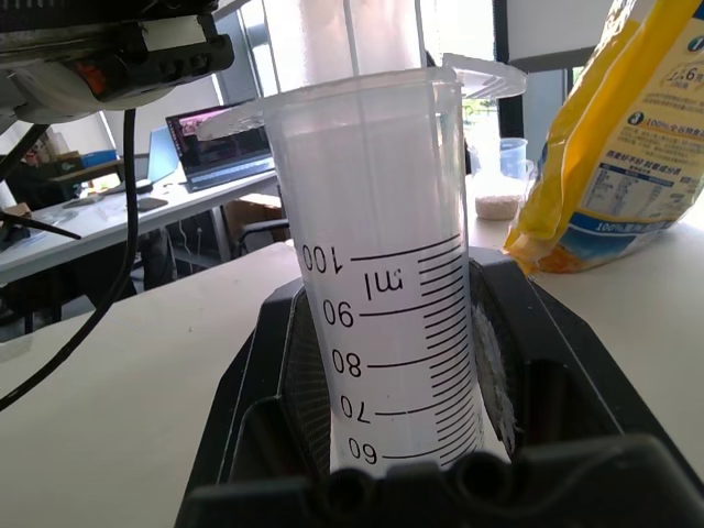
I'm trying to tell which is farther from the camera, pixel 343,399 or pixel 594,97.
Pixel 594,97.
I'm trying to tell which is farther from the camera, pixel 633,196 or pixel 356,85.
Pixel 633,196.
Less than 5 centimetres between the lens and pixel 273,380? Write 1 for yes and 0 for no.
0
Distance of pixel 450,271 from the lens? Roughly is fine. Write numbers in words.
Eight centimetres.
